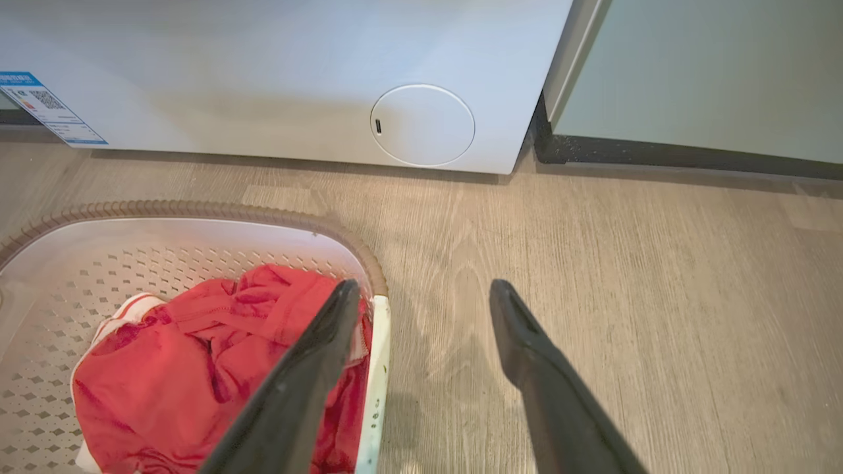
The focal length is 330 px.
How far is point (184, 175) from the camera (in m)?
0.446
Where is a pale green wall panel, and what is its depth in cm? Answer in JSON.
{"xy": [710, 72], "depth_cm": 27.3}
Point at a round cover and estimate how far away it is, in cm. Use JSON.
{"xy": [423, 124], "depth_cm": 33.9}
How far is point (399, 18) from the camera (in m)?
0.244
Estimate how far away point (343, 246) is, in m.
0.234
